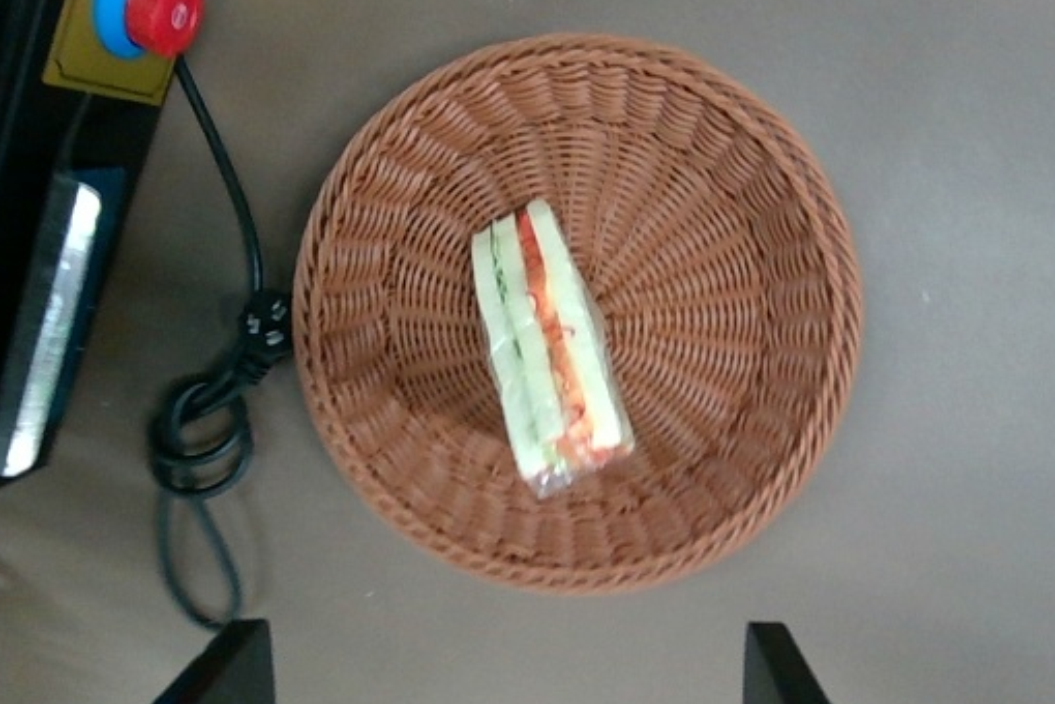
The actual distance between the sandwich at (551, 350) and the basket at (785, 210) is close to 14.4 cm.
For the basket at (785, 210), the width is 29.1 cm.
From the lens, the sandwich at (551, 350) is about 37.4 cm away.
